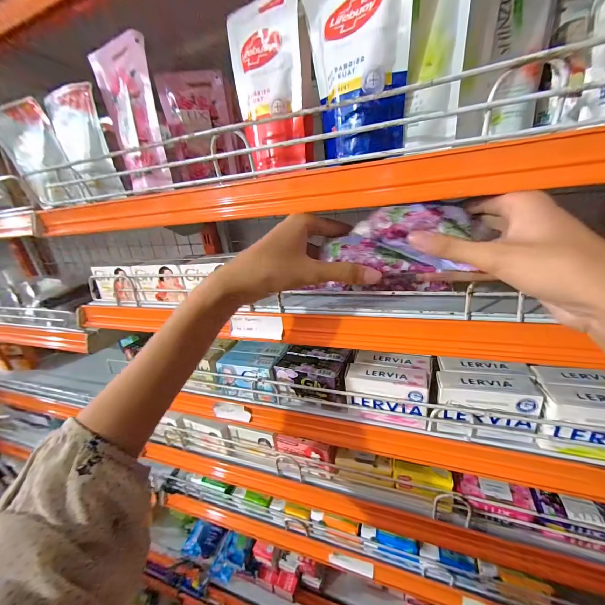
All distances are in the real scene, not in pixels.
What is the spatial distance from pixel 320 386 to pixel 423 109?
0.313m

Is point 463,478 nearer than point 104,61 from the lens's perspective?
No

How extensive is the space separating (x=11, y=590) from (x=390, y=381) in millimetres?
332

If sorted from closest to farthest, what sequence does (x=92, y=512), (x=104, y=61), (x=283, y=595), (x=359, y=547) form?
(x=92, y=512) < (x=104, y=61) < (x=359, y=547) < (x=283, y=595)

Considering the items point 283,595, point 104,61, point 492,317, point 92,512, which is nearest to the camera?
point 92,512

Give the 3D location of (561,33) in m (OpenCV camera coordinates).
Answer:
(0.238, -0.247, 0.250)

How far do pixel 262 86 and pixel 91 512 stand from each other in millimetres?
374

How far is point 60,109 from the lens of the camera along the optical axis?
32.9 cm

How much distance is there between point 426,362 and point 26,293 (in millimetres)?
764

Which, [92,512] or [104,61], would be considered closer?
[92,512]

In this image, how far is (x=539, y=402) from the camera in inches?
10.89

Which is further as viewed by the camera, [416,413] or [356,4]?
[416,413]

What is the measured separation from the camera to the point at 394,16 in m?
0.196

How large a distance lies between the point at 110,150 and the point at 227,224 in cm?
43.9

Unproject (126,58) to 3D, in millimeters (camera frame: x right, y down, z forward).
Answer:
(-180, -249, 278)

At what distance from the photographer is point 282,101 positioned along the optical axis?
9.95 inches

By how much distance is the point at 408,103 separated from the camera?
21.9 centimetres

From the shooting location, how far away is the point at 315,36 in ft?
0.764

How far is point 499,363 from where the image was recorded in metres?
0.325

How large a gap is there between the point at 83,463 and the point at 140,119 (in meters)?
0.333

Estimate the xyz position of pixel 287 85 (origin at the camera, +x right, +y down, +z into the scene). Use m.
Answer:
(-0.013, -0.199, 0.249)

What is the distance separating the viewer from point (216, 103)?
0.388 m

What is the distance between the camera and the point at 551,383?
28.8 centimetres
